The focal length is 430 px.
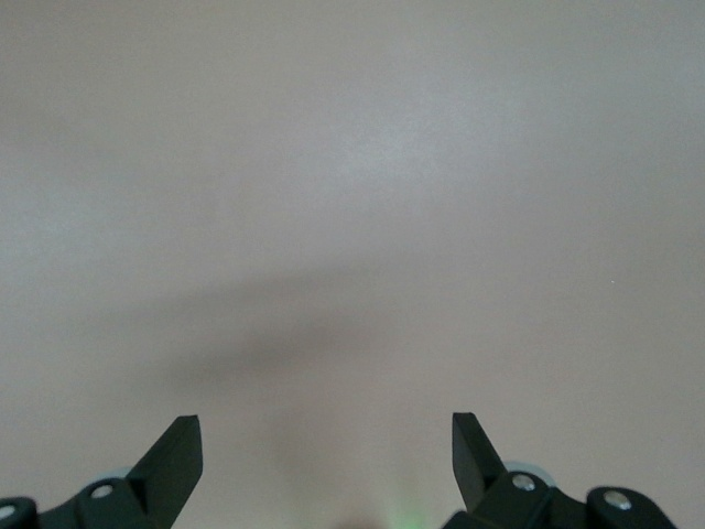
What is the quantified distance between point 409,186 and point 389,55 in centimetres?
18.8

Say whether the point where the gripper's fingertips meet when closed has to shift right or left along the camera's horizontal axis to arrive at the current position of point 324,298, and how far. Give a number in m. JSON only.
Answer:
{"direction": "left", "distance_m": 0.036}

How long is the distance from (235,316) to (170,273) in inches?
4.63

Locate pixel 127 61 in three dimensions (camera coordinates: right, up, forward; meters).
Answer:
(-0.327, 0.294, 0.605)

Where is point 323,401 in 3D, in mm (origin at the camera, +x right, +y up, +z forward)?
(-51, -215, 676)

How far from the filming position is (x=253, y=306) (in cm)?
65.4

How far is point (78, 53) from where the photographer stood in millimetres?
602

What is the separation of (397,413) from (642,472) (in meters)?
0.420

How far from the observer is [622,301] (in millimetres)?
657

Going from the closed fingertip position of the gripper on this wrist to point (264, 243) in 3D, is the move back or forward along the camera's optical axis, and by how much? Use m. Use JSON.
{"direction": "forward", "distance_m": 0.478}

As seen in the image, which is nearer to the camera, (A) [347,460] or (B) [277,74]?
(B) [277,74]

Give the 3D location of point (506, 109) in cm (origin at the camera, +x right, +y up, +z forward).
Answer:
(21.9, 22.8, 61.7)

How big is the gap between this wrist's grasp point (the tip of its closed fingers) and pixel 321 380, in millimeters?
523

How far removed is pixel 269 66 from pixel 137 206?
28.3 centimetres

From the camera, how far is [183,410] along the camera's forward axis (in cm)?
67.4

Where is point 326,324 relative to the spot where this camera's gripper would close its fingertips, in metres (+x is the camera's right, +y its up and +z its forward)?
(-0.034, -0.030, 0.495)

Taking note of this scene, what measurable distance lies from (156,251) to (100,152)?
0.164m

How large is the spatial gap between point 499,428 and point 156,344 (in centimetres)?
55.9

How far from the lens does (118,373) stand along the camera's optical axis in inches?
26.12

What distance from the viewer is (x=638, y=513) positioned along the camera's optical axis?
9.1 centimetres

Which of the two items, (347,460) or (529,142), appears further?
(347,460)

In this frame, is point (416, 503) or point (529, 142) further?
point (416, 503)

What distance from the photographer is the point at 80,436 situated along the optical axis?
677 millimetres

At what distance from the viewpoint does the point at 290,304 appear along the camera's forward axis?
654 mm

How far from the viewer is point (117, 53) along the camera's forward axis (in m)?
0.603
